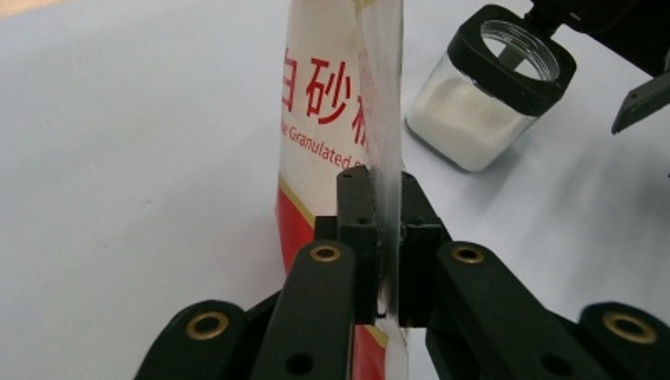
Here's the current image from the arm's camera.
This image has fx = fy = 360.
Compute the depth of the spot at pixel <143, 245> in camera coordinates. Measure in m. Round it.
0.18
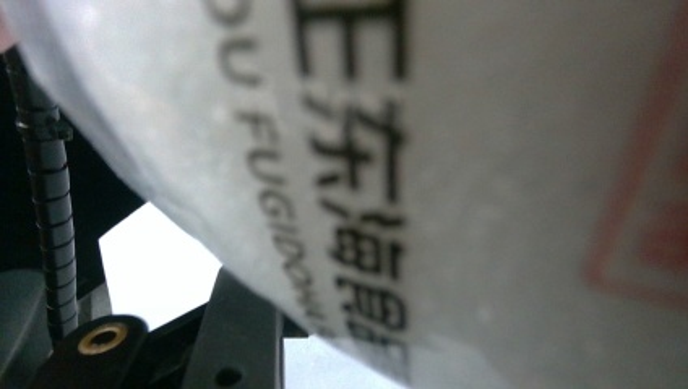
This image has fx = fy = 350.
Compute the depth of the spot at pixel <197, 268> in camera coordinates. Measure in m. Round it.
0.27
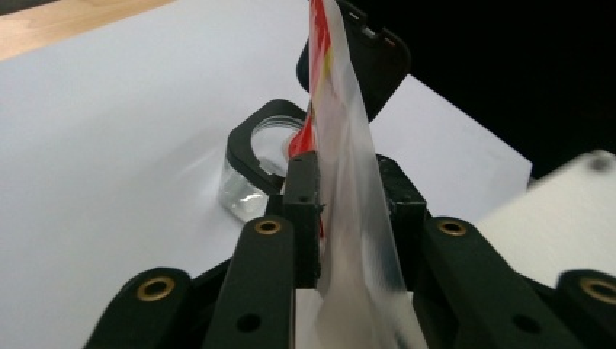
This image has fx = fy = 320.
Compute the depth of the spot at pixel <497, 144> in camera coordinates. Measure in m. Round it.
0.45
